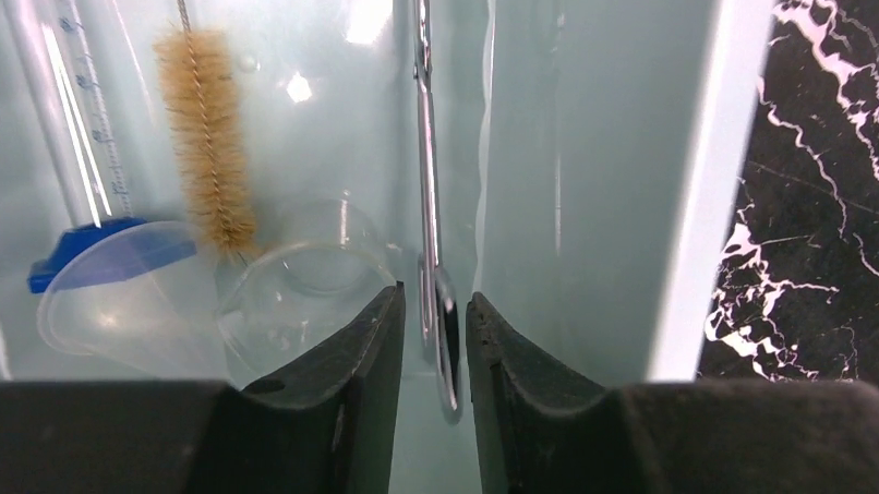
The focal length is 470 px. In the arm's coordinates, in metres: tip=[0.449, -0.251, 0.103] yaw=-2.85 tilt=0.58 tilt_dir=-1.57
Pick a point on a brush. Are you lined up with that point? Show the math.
Brush: pixel (192, 51)
Spot straight below the gripper: (404, 226)
Offset right in the image ≈ -0.080 m
Offset up in the image ≈ 0.074 m
Image right, in the arm's axes = (cos(yaw), sin(yaw)) = (cos(-2.85), sin(-2.85)) = (-0.958, -0.287)
Image up, in the arm's axes = (-sin(yaw), cos(yaw)) = (0.287, -0.958)
Move = offset right · image right + offset up · image up = -0.080 · (-0.958, -0.287) + 0.074 · (0.287, -0.958) = (0.098, -0.048) m
Target = tip + move = (0.449, -0.251) + (0.098, -0.048) = (0.547, -0.299) m
Distance to move = √(0.098² + (-0.048)²) = 0.109 m
Lined up (within 0.02 m)? 0.109 ≥ 0.02, so no
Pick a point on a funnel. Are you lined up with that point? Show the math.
Funnel: pixel (129, 303)
Spot straight below the gripper: (404, 226)
Offset right in the image ≈ -0.111 m
Offset up in the image ≈ -0.019 m
Image right, in the arm's axes = (cos(yaw), sin(yaw)) = (cos(-2.85), sin(-2.85)) = (-0.958, -0.287)
Image up, in the arm's axes = (-sin(yaw), cos(yaw)) = (0.287, -0.958)
Move = offset right · image right + offset up · image up = -0.111 · (-0.958, -0.287) + (-0.019) · (0.287, -0.958) = (0.101, 0.050) m
Target = tip + move = (0.449, -0.251) + (0.101, 0.050) = (0.550, -0.201) m
Distance to move = √(0.101² + 0.050²) = 0.113 m
Lined up (within 0.02 m)? 0.113 ≥ 0.02, so no
